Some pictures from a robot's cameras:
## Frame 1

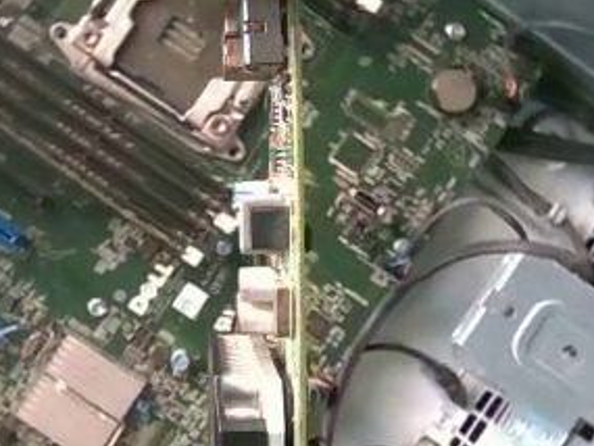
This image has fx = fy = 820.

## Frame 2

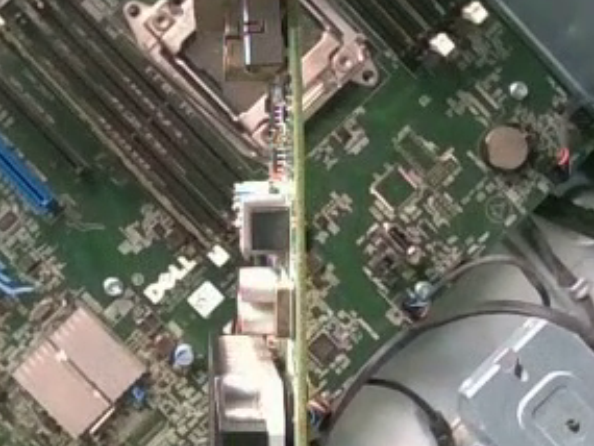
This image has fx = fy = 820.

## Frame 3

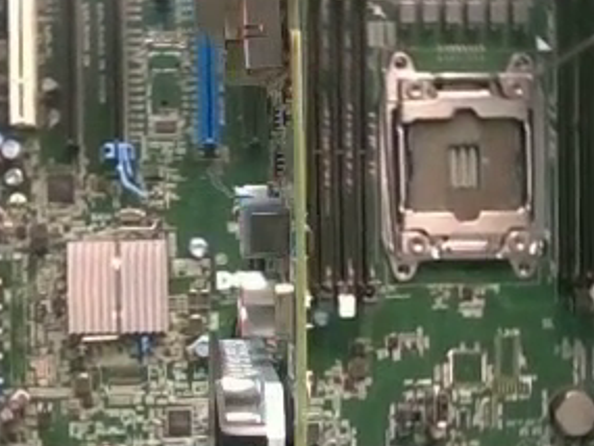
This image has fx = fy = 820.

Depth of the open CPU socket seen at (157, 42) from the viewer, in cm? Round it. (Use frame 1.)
36
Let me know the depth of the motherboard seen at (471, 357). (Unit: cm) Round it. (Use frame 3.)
38
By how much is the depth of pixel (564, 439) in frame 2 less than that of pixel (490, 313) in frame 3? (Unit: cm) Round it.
8
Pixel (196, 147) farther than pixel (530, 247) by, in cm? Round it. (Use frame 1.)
5
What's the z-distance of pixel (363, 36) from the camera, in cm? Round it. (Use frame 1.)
38
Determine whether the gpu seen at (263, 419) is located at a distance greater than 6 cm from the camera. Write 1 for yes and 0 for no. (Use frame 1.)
1
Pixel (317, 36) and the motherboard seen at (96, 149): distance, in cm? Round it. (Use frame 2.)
11
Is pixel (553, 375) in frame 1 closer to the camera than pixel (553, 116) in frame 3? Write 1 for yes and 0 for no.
1
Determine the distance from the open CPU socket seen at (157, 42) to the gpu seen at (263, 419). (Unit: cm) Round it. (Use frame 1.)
26
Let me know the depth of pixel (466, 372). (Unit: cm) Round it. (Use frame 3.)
38
